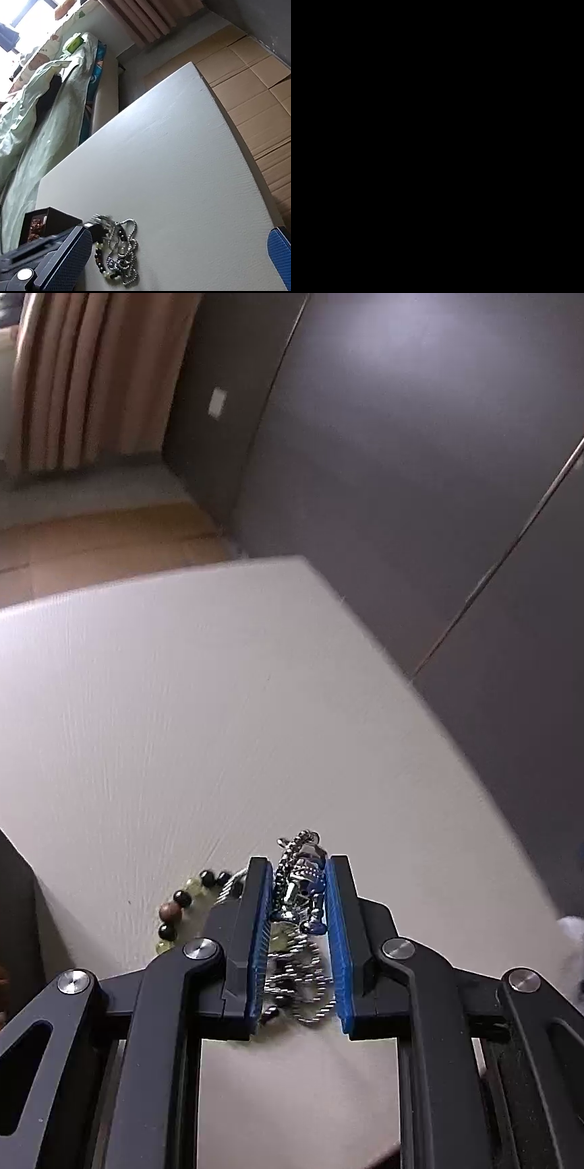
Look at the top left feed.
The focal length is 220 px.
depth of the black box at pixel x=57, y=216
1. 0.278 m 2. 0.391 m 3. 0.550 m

1. 0.278 m

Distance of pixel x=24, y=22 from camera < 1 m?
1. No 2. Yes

1. No

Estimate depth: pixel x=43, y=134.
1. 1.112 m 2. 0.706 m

2. 0.706 m

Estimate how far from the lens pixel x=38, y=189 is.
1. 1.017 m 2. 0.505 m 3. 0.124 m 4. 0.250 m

2. 0.505 m

